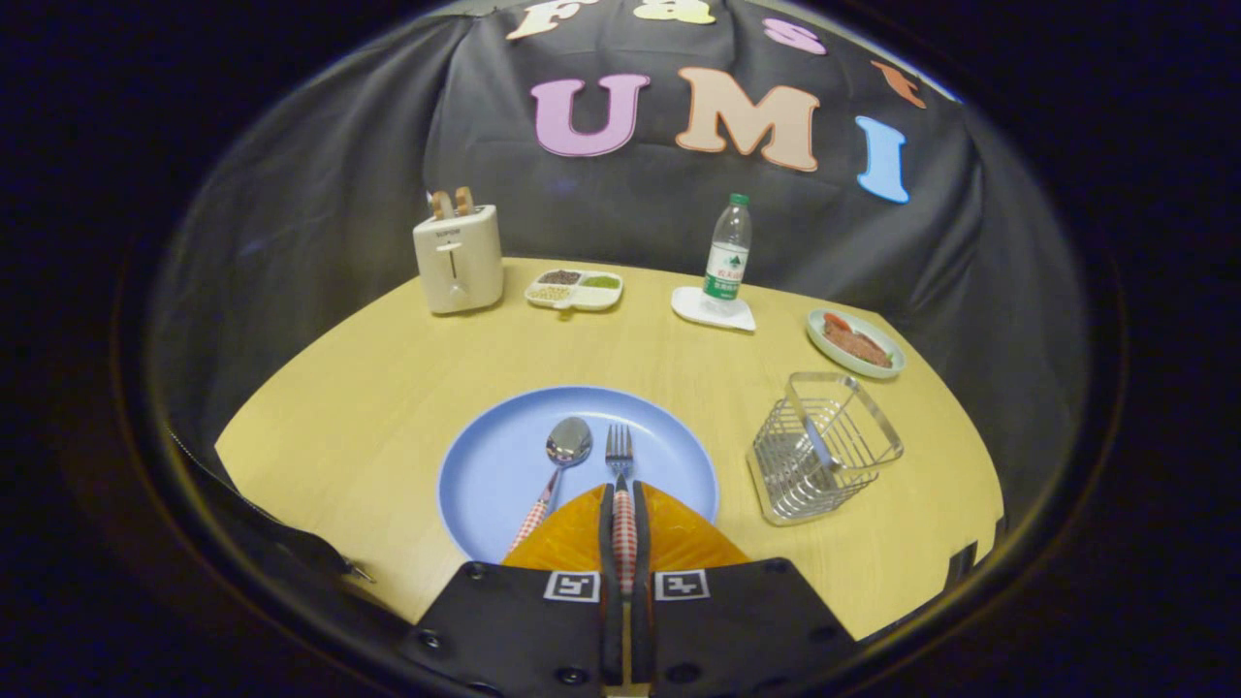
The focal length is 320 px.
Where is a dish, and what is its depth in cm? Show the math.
Location: (566, 292)
Endpoints: (528, 287), (622, 291)
Size in pixels = √((622 - 528)² + (291 - 287)²) = 94 px
Actual size ≈ 16.4 cm
Distance = focal length × actual size / size in pixels = 320 × 16.4 / 94 = 55.8 cm
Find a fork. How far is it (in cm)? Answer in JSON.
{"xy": [618, 457], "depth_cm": 24.1}
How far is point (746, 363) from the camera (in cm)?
40.8
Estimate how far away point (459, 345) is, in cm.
39.6
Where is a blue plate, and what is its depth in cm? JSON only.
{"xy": [497, 468], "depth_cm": 23.5}
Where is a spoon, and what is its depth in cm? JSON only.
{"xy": [570, 442], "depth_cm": 25.8}
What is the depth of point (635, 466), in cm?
25.2
